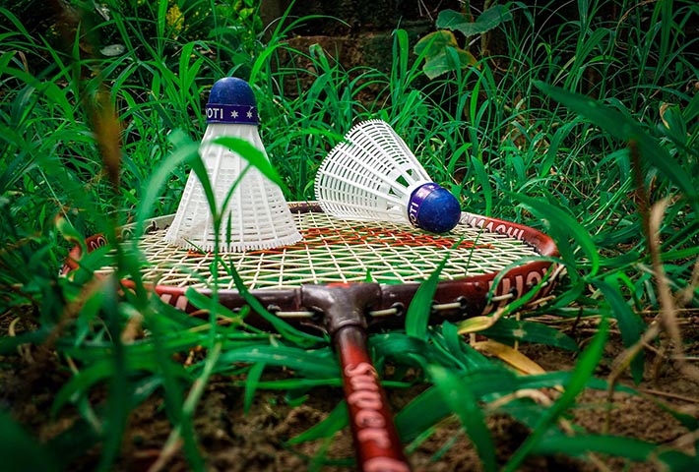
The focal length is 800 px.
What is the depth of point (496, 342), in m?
0.29
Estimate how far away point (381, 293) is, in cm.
28.5
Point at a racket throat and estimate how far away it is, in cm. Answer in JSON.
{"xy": [342, 303], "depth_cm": 27.6}
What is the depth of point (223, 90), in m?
0.37
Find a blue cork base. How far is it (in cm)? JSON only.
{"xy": [433, 208], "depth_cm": 40.8}
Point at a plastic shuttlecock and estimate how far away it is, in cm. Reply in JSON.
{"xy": [227, 171], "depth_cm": 37.6}
